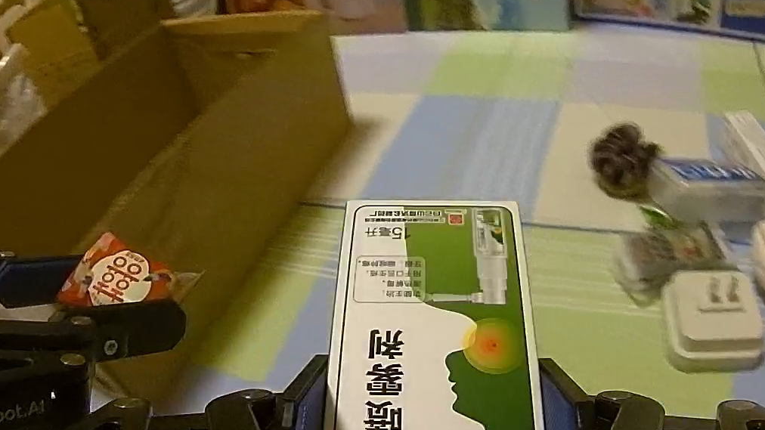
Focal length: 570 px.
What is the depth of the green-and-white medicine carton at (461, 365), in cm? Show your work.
True span ≈ 4.7 cm
Edge pixels: (330, 360), (539, 368)
Span in pixels = sqrt((539 - 330)^2 + (368 - 360)^2) = 209 px
Depth = focal length * true span / span in pixels = 570 * 4.7 / 209 = 12.8 cm
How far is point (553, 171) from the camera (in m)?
0.479
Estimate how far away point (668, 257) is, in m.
0.369
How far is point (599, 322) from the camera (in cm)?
36.2
